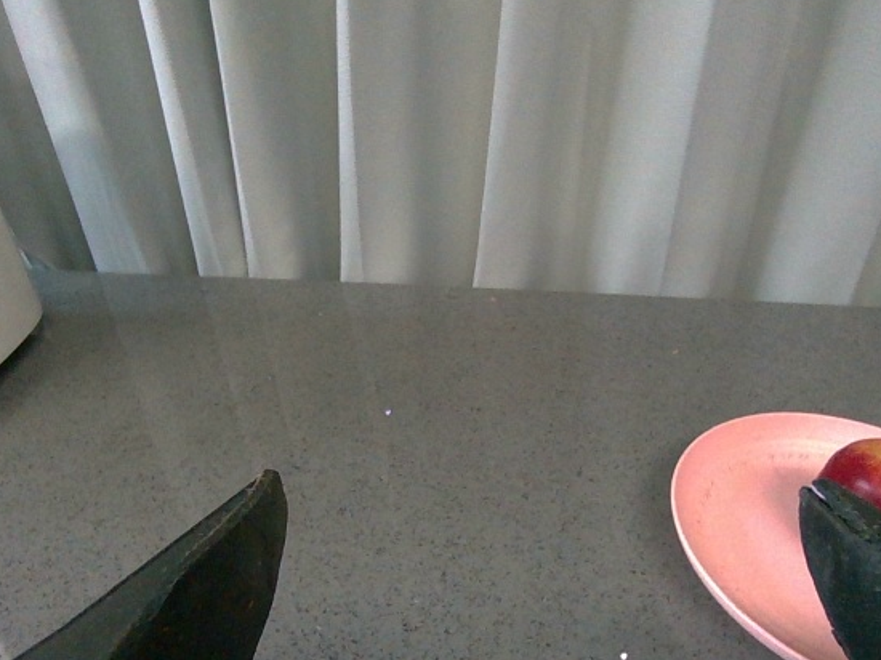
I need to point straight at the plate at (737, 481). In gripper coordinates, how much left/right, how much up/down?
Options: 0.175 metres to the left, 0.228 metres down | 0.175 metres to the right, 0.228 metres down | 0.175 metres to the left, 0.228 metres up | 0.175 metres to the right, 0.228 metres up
0.175 metres to the right, 0.228 metres down
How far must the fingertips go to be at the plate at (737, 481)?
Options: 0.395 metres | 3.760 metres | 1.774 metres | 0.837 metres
0.395 metres
